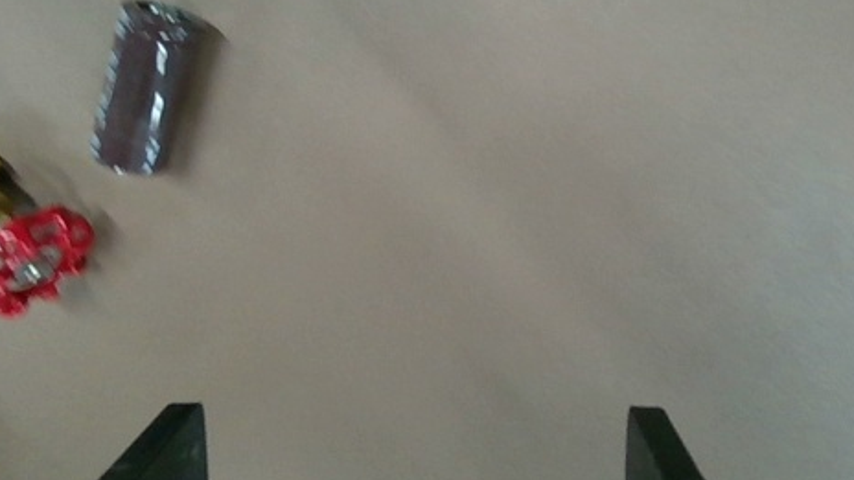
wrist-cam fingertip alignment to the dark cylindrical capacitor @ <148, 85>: 11 centimeters to the left, 9 centimeters up
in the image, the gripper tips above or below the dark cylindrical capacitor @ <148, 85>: below
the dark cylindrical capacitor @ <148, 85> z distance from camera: 26 centimeters
